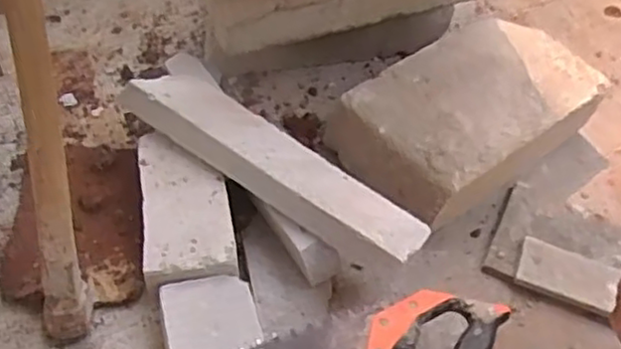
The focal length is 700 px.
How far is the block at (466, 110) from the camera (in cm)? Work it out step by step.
Edges: (358, 180), (573, 52)
Physical span: about 34.2 cm
Span in pixels = sqrt((573 - 358)^2 + (180 - 52)^2) = 250 px
Distance from the camera = focal length * physical span / span in pixels = 700 * 34.2 / 250 = 95.8 cm
